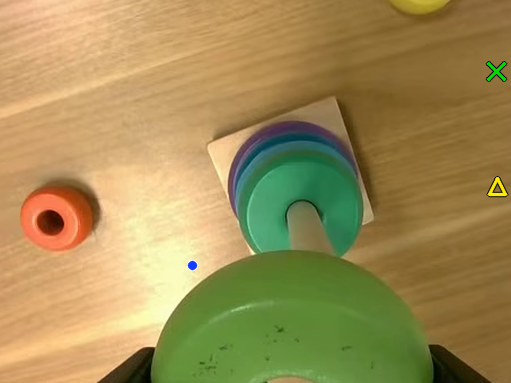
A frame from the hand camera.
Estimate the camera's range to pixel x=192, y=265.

0.313 m.

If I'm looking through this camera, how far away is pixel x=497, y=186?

Approximately 0.293 m.

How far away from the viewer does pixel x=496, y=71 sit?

Depth: 0.277 m.

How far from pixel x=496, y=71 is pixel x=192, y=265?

The distance is about 0.241 m.

